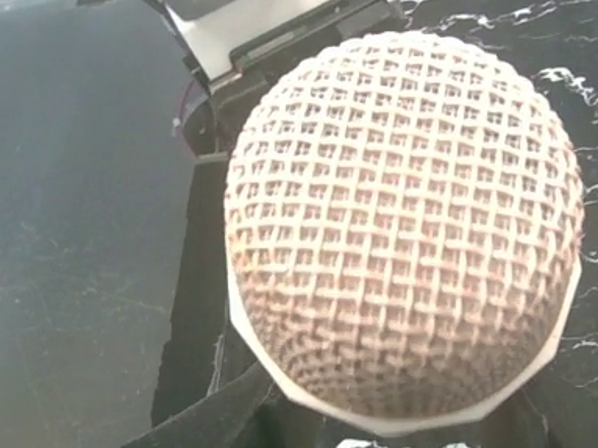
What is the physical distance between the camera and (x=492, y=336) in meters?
0.084

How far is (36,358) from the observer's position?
2.124 ft

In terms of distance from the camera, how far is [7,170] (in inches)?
31.73

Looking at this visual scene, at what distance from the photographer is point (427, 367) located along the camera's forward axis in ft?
0.277

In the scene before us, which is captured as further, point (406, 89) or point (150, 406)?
point (150, 406)

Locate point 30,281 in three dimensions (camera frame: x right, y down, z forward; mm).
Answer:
(-255, 57, 701)

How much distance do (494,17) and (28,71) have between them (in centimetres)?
56.9

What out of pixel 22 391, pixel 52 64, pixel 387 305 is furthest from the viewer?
pixel 52 64

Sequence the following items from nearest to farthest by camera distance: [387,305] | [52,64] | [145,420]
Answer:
[387,305], [145,420], [52,64]

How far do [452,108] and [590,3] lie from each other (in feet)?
2.060

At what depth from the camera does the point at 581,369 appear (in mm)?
452

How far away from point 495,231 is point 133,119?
730 mm

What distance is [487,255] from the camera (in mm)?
82

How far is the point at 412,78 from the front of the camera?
8.7 centimetres

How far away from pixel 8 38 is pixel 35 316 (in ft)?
1.458

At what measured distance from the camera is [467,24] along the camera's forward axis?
2.184 ft

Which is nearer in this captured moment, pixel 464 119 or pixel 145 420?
pixel 464 119

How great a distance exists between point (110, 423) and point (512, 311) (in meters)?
0.550

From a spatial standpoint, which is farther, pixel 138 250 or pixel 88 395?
pixel 138 250

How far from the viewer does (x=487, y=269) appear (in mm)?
82

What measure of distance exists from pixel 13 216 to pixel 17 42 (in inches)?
11.36

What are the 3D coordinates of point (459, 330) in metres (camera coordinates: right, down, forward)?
(0.020, 0.013, 0.083)

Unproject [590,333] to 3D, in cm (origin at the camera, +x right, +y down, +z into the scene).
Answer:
(21.2, 7.9, 46.3)
